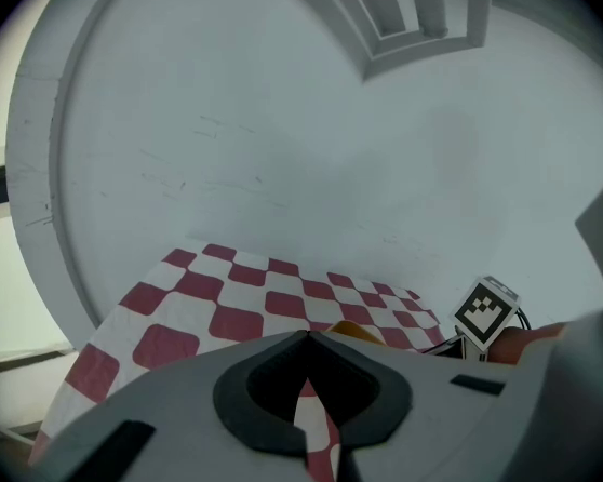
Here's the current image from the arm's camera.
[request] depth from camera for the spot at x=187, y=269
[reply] Estimated at 30.3 cm.
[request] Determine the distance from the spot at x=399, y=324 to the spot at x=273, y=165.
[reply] I'd say 61.8 cm.
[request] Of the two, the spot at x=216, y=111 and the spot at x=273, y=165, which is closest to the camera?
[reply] the spot at x=216, y=111
